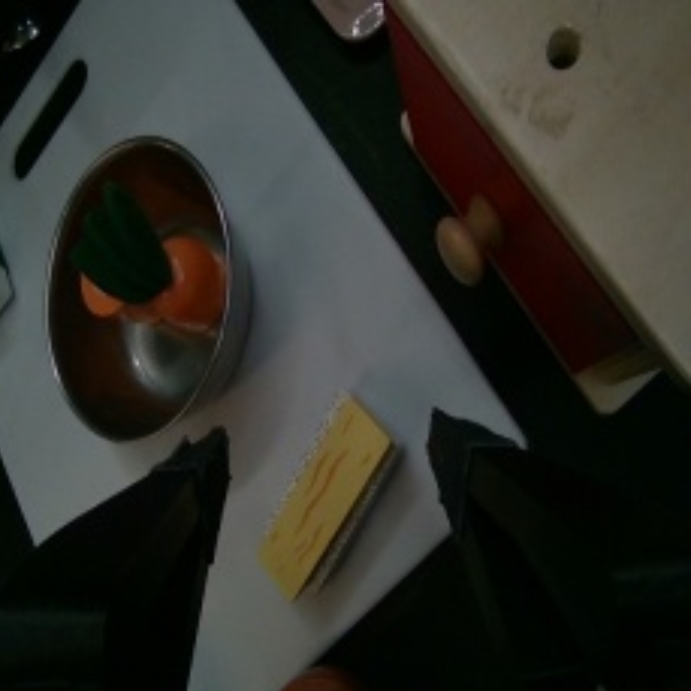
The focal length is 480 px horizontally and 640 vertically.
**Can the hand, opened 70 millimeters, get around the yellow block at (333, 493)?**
yes

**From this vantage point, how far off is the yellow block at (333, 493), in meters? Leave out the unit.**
0.220

